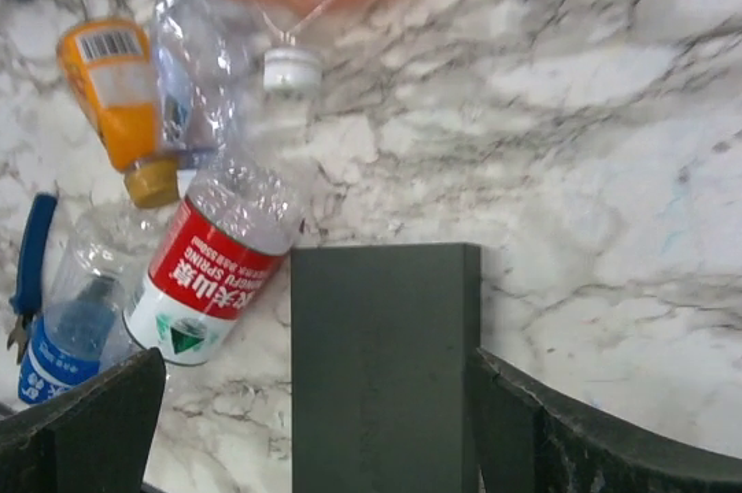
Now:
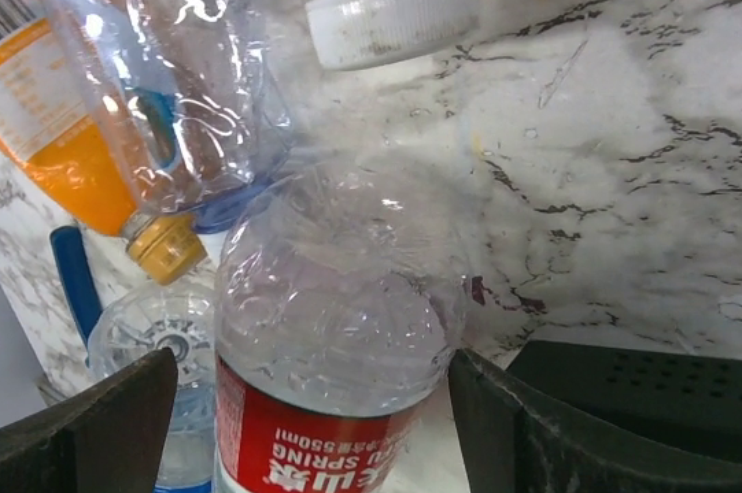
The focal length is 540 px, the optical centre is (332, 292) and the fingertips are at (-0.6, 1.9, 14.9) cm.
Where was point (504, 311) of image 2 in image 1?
[311, 236]
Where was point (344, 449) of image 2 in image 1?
[219, 261]
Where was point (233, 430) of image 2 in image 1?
[170, 239]
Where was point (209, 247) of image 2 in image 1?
[181, 176]
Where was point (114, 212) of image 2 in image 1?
[135, 150]
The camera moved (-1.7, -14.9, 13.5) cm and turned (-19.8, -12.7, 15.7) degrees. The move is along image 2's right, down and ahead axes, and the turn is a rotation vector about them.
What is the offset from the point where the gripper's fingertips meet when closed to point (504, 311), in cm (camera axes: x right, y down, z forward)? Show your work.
Match in image 1: (311, 236)
Lens distortion: small
With the camera's turn undone = (311, 236) rotated by (19.8, 12.7, -15.7) degrees = (391, 23)
Parallax in y = 23 - 311 = -288 px
Pixels from centre = 23 - 292 = -269 px
Depth = (focal length * move down - pixels from centre * move ahead) / parallax = (540 * (-14.9) - (-269) * 13.5) / (-288) = (-8046 - (-3631.5)) / (-288) = -4414.5 / (-288) = 15.3 cm
Right of the camera = (x - centre x) * depth / focal length = (504 - 332) * 15.3 / 540 = 4.9 cm
Down from the camera = (y - centre y) * depth / focal length = (311 - 292) * 15.3 / 540 = 0.5 cm
From the fingertips = (right, down, depth) - fingertips = (4.9, 0.5, 15.3) - (-0.6, 1.9, 14.9) = (5.5, -1.4, 0.4) cm
If I closed now, would that point be between the fingertips? no
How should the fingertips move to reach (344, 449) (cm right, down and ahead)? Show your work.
Match in image 1: (219, 261)
Lens distortion: small
With the camera's turn undone = (219, 261) rotated by (19.8, 12.7, -15.7) degrees = (305, 85)
Parallax in y = 85 - 449 = -364 px
Pixels from centre = 85 - 292 = -207 px
Depth = (focal length * move down - pixels from centre * move ahead) / parallax = (540 * (-14.9) - (-207) * 13.5) / (-364) = (-8046 - (-2794.5)) / (-364) = -5251.5 / (-364) = 14.4 cm
Right of the camera = (x - centre x) * depth / focal length = (344 - 332) * 14.4 / 540 = 0.3 cm
Down from the camera = (y - centre y) * depth / focal length = (449 - 292) * 14.4 / 540 = 4.2 cm
From the fingertips = (right, down, depth) - fingertips = (0.3, 4.2, 14.4) - (-0.6, 1.9, 14.9) = (0.9, 2.3, -0.5) cm
If I closed now, would that point be between the fingertips? maybe
